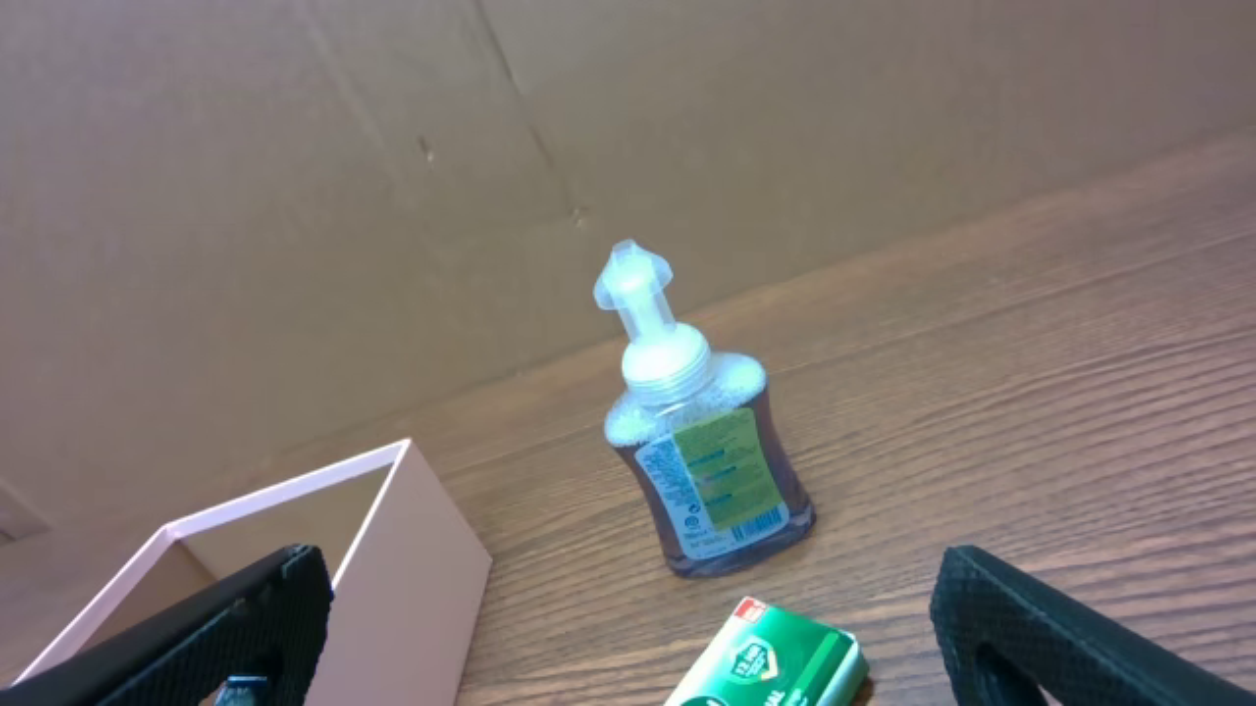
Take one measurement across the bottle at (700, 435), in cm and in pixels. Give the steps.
Real span ~ 17.1 cm
Opposite edges: (612, 253), (760, 558)
Apparent span = sqrt((760 - 612)**2 + (558 - 253)**2) = 339 px
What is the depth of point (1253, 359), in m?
0.31
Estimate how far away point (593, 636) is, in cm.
32.8
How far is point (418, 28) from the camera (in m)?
0.52
